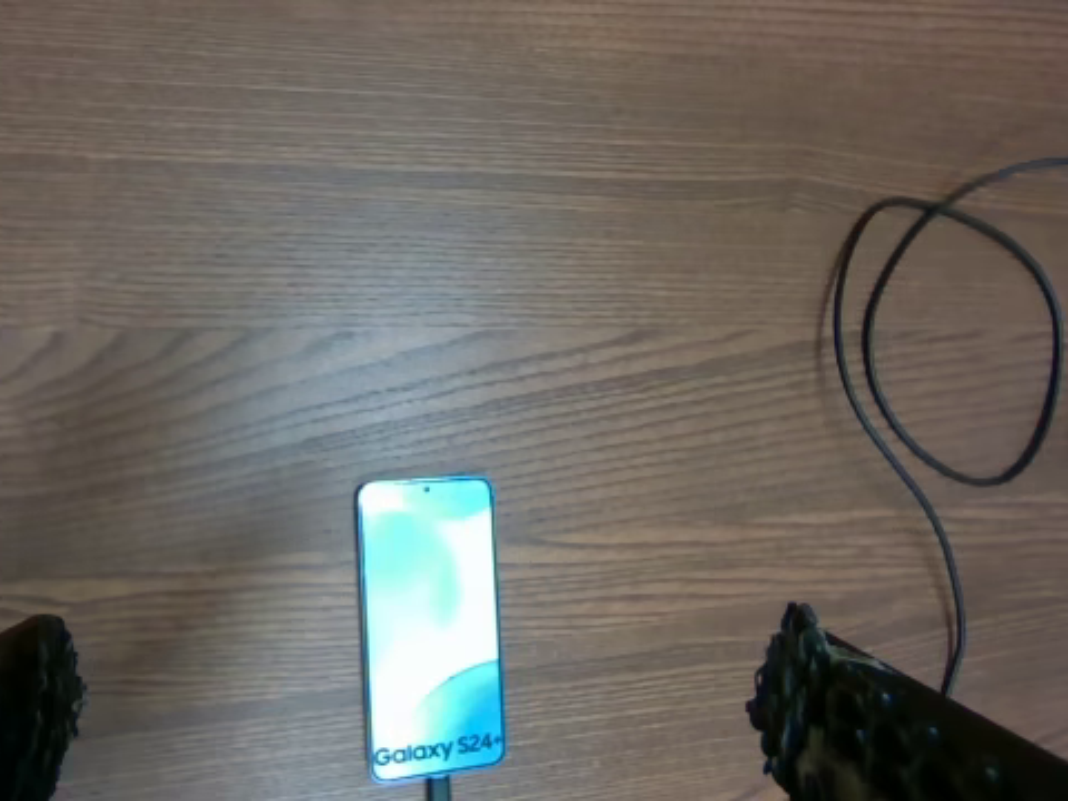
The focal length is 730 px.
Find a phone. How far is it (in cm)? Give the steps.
Pixel: (437, 730)
Opposite edges: (363, 632), (496, 624)
Span in the image = √((496 − 363)² + (632 − 624)²) = 133 px
Actual span ≈ 7.3 cm
Distance = focal length × actual span ÷ span in the image = 730 × 7.3 ÷ 133 = 40.1 cm
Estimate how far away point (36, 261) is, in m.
0.360
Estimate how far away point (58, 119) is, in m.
0.367
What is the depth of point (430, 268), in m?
0.412
